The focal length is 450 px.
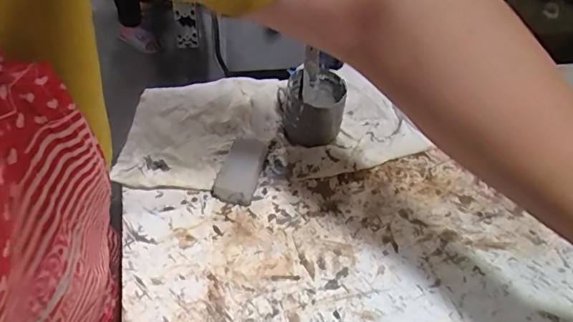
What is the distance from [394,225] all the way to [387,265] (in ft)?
0.161

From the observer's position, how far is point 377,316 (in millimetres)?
367

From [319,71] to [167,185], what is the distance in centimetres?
21.0

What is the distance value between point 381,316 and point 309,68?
0.905 feet

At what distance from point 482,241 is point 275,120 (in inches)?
9.86

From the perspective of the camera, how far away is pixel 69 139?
0.194 meters

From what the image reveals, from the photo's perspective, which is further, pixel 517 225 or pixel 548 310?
pixel 517 225

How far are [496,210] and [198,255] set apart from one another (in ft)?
0.979

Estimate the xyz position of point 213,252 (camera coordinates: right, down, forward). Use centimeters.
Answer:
(-6.4, 8.0, 39.8)

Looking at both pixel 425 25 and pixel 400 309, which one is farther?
pixel 400 309

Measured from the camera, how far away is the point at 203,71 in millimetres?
1612

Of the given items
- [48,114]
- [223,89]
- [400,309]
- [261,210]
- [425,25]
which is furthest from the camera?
[223,89]

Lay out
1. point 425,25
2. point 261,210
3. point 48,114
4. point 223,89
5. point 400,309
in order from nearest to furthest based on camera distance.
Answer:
point 48,114 < point 425,25 < point 400,309 < point 261,210 < point 223,89

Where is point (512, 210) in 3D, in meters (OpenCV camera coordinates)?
(0.229, 0.051, 0.459)

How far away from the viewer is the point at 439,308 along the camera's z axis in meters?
0.378

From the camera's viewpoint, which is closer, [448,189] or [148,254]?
[148,254]

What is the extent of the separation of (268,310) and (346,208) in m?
0.133

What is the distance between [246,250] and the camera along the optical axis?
402 millimetres

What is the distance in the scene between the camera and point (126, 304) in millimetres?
358

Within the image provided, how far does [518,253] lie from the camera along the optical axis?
42.4cm

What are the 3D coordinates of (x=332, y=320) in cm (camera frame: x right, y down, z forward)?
(3.7, 12.8, 36.3)

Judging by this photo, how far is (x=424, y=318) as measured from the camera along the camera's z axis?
14.55 inches

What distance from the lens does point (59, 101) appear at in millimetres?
184
